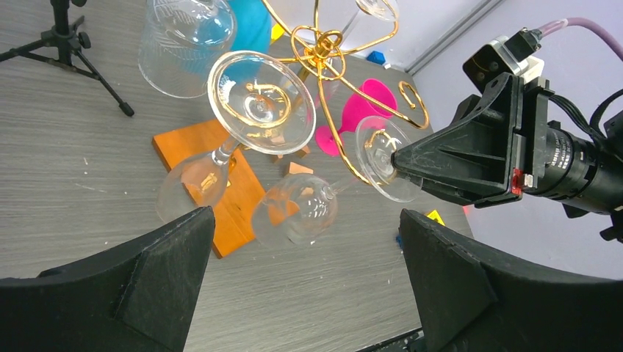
Input: From where the camera sits, does the spot at pixel 188,154 lie nearer than the spot at pixel 520,146?
[A] No [B] Yes
Output: A
Input: Which is the closer of the two, the spot at pixel 396,59 or the spot at pixel 312,254?
[A] the spot at pixel 312,254 [B] the spot at pixel 396,59
Output: A
Input: Of the two, the spot at pixel 588,34 and the spot at pixel 548,161, which one is farther back?
[A] the spot at pixel 548,161 [B] the spot at pixel 588,34
Output: B
Input: If you measured straight from the spot at pixel 563,150 to the spot at pixel 396,59 with a ruler, what would you get?
[A] 177.9 cm [B] 372.5 cm [C] 780.1 cm [D] 84.9 cm
Output: D
Input: How far back from the lens is the spot at pixel 563,150?
[A] 23.5 cm [B] 42.2 cm
Output: A
Input: dist the spot at pixel 588,34 to the spot at pixel 548,161?
[A] 325.9 cm [B] 69.0 cm [C] 115.8 cm [D] 194.3 cm
Output: B
